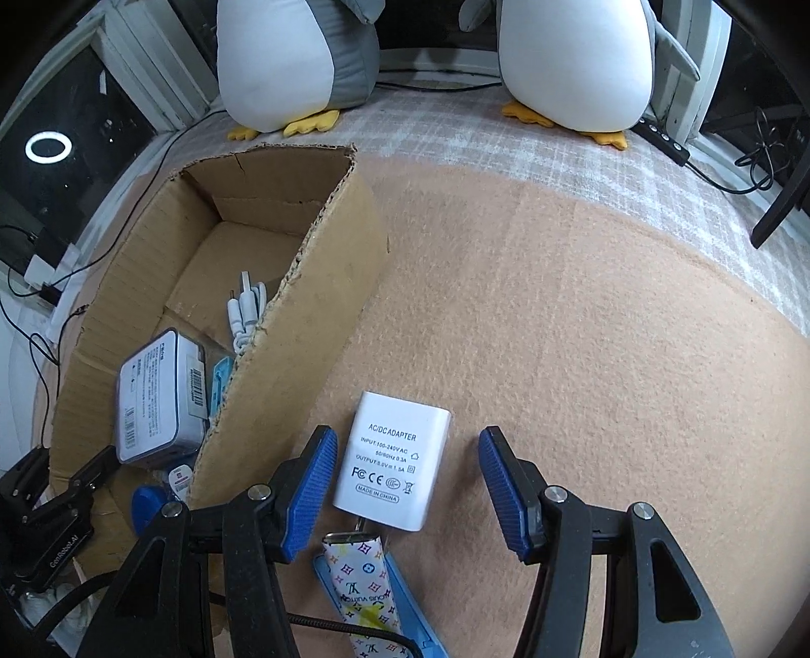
**Is the adapter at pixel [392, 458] too wide to be grasped by fingers that can open only to 0.8 inches? Yes or no?**
yes

**In the photo, is the small white box at pixel [161, 384] right or left of the adapter?**
left

**To bring the plaid cloth at pixel [443, 129] to the small white box at pixel [161, 384], is the motion to the right or to the left in the image?**
left

